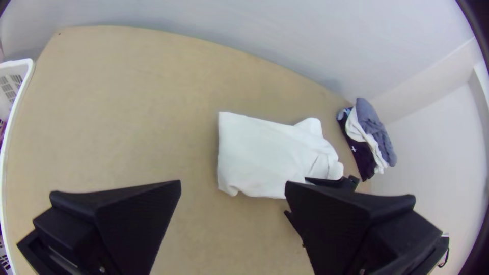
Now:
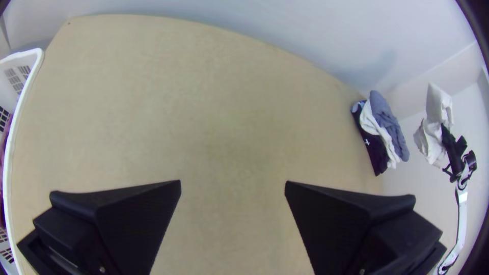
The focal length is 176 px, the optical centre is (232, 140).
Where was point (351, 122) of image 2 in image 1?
[337, 129]
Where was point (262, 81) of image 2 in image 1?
[248, 90]
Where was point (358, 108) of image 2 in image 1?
[344, 116]
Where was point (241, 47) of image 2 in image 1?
[229, 57]
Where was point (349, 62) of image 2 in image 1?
[336, 70]
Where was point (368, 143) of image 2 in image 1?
[354, 150]
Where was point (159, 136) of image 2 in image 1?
[149, 142]
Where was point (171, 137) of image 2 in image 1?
[161, 144]
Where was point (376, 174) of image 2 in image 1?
[363, 180]
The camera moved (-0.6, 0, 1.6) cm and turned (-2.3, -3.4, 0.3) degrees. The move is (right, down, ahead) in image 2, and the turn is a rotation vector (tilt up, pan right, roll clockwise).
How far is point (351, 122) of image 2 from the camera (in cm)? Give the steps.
Same point in image 1: (337, 129)
Lens distortion: too large to triangulate
Depth by eye ~ 52.3 cm
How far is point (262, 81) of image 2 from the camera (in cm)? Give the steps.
Same point in image 1: (248, 90)
Lens distortion: small
Without the rotation = (248, 90) rotated by (2.3, 3.4, -0.3) degrees = (259, 82)
Parallax in x = 259 - 262 = -3 px, too small to triangulate
Depth by eye ~ 38.4 cm
